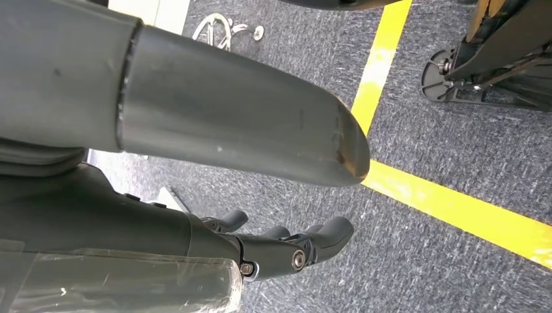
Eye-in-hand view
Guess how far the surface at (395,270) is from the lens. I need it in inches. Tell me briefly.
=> From where the picture was taken, the surface at (395,270) is about 22 in away.
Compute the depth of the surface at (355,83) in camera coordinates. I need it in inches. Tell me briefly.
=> The z-distance from the camera to the surface at (355,83) is 26 in.
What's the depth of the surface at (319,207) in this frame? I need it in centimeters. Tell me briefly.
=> The surface at (319,207) is at a depth of 69 cm.
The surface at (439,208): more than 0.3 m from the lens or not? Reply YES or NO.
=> YES
